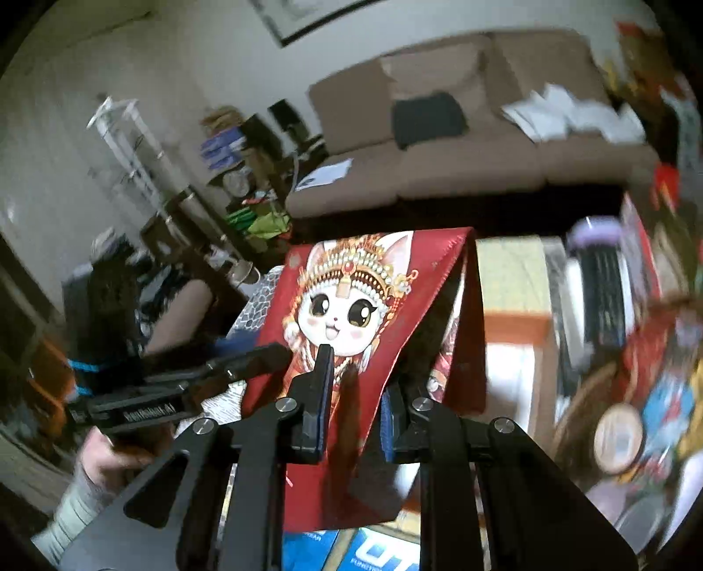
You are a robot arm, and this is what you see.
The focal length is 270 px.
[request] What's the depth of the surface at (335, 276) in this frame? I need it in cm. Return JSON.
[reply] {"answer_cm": 16.8}
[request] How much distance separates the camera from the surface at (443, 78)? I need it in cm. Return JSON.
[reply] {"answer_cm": 101.2}
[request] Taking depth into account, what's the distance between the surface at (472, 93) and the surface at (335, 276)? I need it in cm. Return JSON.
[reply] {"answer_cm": 140.7}
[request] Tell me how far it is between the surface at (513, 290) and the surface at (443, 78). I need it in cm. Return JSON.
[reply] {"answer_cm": 120.4}
